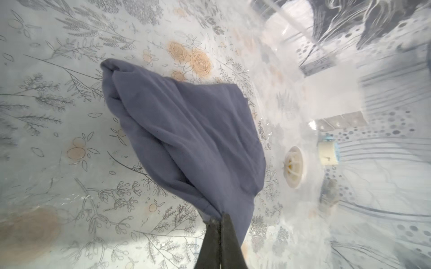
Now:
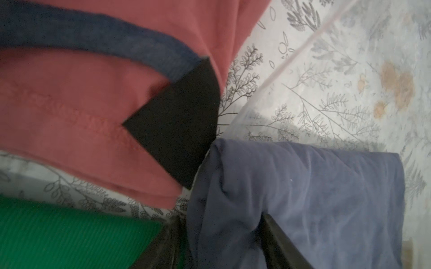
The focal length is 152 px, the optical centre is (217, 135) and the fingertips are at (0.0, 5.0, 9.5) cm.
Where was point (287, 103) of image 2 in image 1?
[41, 72]
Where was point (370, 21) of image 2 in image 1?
[138, 10]
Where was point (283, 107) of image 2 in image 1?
[37, 76]
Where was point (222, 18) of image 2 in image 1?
out of view
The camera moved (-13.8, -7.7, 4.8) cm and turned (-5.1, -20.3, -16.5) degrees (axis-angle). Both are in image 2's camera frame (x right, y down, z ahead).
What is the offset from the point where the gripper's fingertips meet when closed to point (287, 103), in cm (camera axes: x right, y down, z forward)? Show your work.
Match in image 1: (41, 72)
Lens distortion: small
Without the rotation = (41, 72) rotated by (5.1, 20.3, 16.5) degrees = (147, 42)
Parallax in x = 147 - 287 = -140 px
Pixels from centre = 147 - 217 = -70 px
Depth = (focal length * move right - pixels from centre * move ahead) / parallax = (152 * (-13.8) - (-70) * 4.8) / (-140) = (-2097.6 - (-336)) / (-140) = -1761.6 / (-140) = 12.6 cm
Right of the camera ~ 5.8 cm
Down from the camera ~ -2.5 cm
Offset = (right, down, depth) - fingertips = (5.8, -2.5, 12.6) - (0.0, 5.0, 9.5) = (5.8, -7.5, 3.1) cm
Between the fingers? no
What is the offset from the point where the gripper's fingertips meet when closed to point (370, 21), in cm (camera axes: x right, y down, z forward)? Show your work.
Match in image 1: (138, 10)
Lens distortion: small
Without the rotation = (138, 10) rotated by (5.1, 20.3, 16.5) degrees = (233, -14)
Parallax in x = 233 - 370 = -137 px
Pixels from centre = 233 - 217 = 16 px
Depth = (focal length * move right - pixels from centre * move ahead) / parallax = (152 * (-13.8) - 16 * 4.8) / (-137) = (-2097.6 - 76.8) / (-137) = -2174.4 / (-137) = 15.9 cm
Right of the camera ~ 16.1 cm
Down from the camera ~ -11.2 cm
Offset = (right, down, depth) - fingertips = (16.1, -11.2, 15.9) - (0.0, 5.0, 9.5) = (16.1, -16.2, 6.4) cm
Between the fingers? no
